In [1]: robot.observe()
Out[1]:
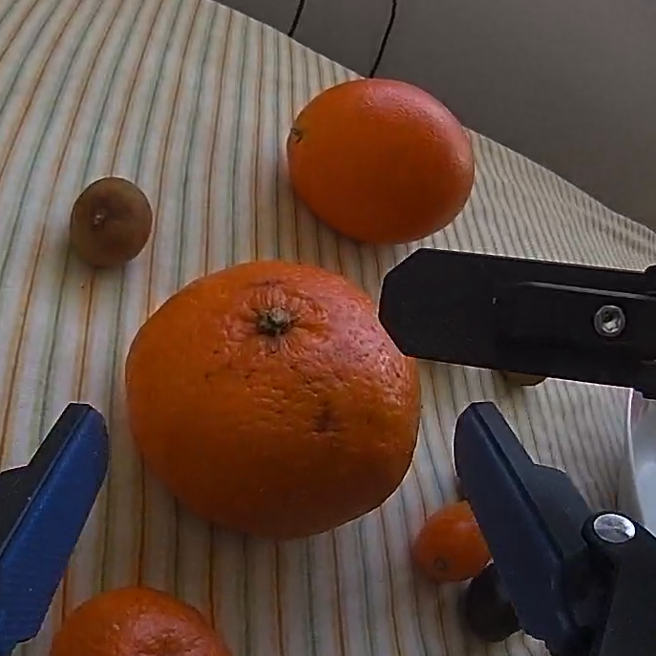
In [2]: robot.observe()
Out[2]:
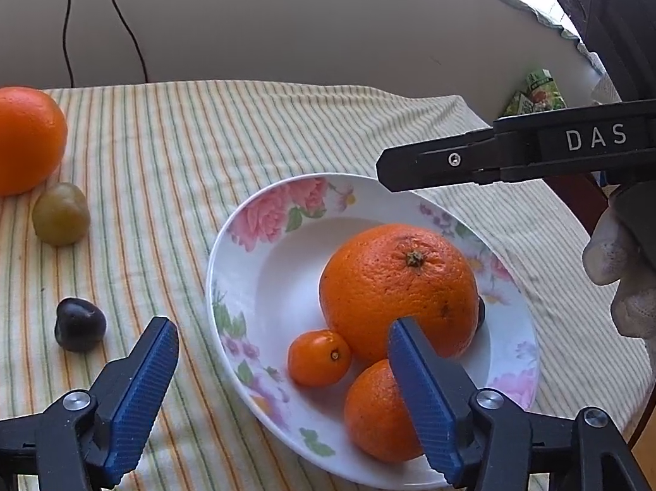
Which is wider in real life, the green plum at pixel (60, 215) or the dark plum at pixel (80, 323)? the green plum
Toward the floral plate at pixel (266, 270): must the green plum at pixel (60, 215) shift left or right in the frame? right
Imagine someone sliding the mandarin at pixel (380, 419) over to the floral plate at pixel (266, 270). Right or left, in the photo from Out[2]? left
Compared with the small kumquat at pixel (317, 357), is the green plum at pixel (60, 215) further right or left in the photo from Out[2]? left
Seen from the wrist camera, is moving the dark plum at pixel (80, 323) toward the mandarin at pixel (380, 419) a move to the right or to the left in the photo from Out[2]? right
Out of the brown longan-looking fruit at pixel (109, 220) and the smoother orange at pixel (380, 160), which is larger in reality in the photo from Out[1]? the smoother orange
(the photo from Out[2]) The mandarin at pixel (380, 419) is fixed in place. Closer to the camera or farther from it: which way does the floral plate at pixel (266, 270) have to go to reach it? closer
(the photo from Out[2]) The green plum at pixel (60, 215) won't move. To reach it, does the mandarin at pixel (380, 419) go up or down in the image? up
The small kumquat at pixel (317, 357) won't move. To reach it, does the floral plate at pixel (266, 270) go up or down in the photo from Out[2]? down
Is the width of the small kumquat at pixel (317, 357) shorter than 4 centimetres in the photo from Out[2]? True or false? true
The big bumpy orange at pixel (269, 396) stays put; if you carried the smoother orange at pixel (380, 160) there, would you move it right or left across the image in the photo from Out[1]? left
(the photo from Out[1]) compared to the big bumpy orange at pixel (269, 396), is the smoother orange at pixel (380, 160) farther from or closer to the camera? farther
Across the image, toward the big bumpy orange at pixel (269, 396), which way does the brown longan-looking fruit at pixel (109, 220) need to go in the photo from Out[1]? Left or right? right
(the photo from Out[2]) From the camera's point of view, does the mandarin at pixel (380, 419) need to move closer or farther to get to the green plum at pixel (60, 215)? farther
